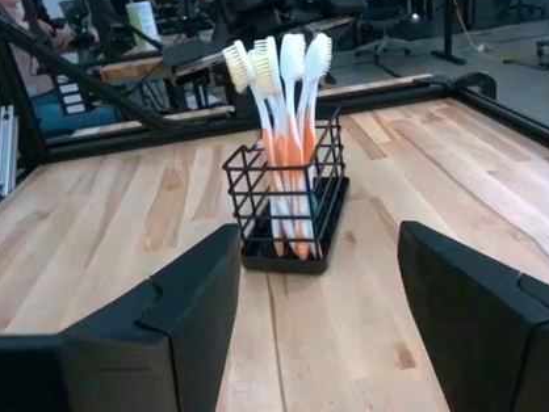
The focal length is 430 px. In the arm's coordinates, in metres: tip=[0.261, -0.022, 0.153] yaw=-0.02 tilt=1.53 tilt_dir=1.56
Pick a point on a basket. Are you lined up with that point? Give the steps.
Basket: pixel (296, 263)
Where the gripper would land if lowered straight down: below the image
Offset right in the image ≈ -0.027 m
Offset up in the image ≈ 0.207 m
Image right, in the arm's axes = (cos(yaw), sin(yaw)) = (cos(-0.02), sin(-0.02)) = (1.000, -0.020)
Image up, in the arm's axes = (-sin(yaw), cos(yaw)) = (0.020, 1.000)
Move = offset right × image right + offset up × image up = -0.027 × (1.000, -0.020) + 0.207 × (0.020, 1.000) = (-0.023, 0.208) m
Target = tip + move = (0.261, -0.022) + (-0.023, 0.208) = (0.238, 0.186) m
Distance to move = √((-0.023)² + 0.208²) = 0.209 m
Lined up (within 0.02 m)? 0.209 ≥ 0.02, so no
